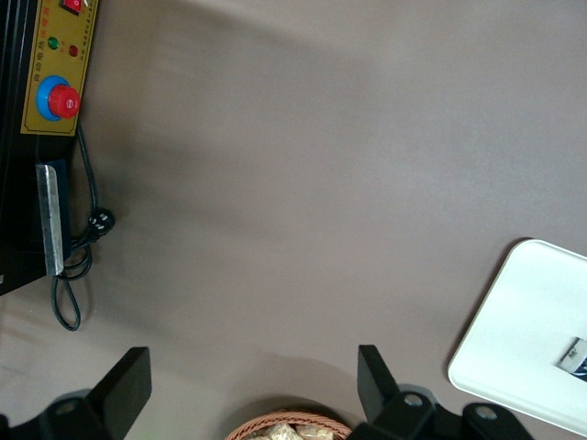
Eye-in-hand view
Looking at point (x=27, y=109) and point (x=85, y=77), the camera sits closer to point (x=27, y=109).
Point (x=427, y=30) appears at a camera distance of 18.3 in.
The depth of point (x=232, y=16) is 18.8 in.
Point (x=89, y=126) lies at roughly 20.2 in from the camera.
